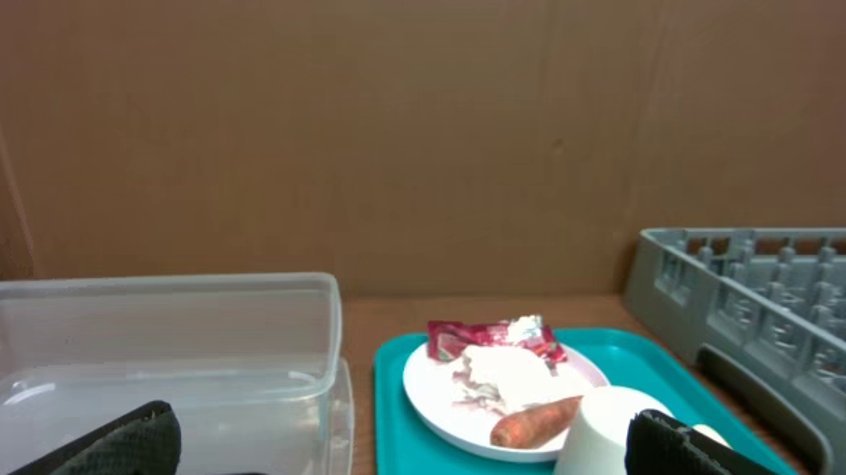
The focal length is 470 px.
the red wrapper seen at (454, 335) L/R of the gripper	right
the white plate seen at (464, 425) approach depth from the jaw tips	22.6 centimeters
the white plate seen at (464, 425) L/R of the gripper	right
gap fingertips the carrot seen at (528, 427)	29.6 centimeters
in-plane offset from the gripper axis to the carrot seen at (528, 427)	right 9.4 centimeters and down 20.0 centimeters
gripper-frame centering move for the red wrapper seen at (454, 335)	right 4.7 centimeters and down 19.8 centimeters
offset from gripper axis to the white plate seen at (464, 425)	right 4.9 centimeters and down 22.7 centimeters
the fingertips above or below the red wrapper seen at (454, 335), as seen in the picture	below
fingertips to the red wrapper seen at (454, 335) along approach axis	31.6 centimeters
